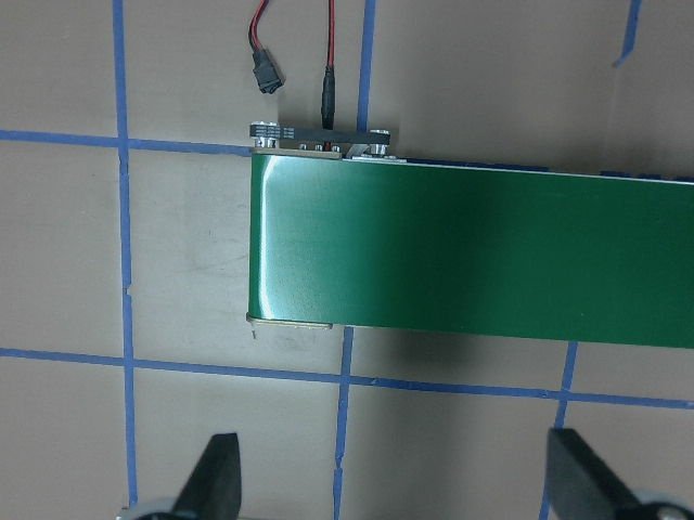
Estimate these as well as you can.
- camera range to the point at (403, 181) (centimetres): 43.6
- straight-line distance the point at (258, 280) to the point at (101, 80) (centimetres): 25.5
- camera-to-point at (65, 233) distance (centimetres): 52.9
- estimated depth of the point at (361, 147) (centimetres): 46.5
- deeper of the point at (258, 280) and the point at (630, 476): point at (630, 476)
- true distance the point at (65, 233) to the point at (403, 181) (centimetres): 36.1
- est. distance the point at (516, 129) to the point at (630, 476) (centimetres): 41.3
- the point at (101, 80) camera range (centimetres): 49.4
